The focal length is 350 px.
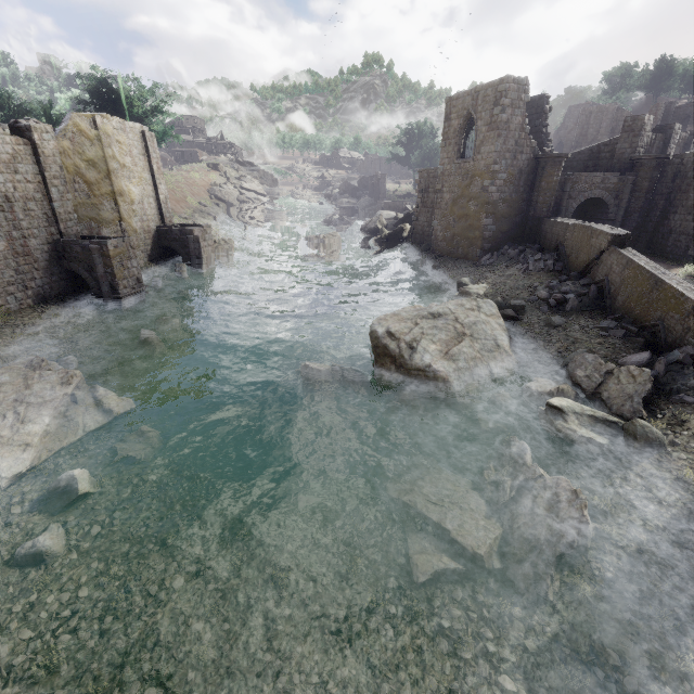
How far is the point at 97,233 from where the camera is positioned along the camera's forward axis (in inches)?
865

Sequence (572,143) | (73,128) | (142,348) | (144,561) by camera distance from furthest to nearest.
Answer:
1. (572,143)
2. (73,128)
3. (142,348)
4. (144,561)

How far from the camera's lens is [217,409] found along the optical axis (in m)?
13.6

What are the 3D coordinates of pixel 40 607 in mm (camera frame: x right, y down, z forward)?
(-6335, 5393, 7176)

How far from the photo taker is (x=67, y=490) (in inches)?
363

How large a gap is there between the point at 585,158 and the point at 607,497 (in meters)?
29.2

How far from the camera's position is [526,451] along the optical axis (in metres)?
10.2

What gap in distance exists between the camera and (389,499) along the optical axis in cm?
1012

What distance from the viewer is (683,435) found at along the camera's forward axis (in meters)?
9.91

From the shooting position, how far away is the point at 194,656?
674 cm

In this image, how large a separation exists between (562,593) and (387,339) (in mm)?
8436

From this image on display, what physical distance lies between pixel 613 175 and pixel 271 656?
32.4 meters

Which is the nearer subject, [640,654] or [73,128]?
[640,654]

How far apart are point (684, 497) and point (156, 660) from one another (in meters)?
12.2

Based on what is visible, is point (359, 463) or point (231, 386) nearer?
point (359, 463)

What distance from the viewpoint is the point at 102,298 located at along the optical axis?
66.0 ft

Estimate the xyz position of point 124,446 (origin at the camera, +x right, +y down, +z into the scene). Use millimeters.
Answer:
(-7119, 3170, 11086)

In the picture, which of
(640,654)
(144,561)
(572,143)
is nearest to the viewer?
(640,654)

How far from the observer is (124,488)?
996 centimetres

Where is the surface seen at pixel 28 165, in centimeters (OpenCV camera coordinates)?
(-1612, -920, 1758)

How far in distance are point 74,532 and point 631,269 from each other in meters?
21.4

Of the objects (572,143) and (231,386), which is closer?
(231,386)

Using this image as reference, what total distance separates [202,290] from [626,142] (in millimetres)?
32339
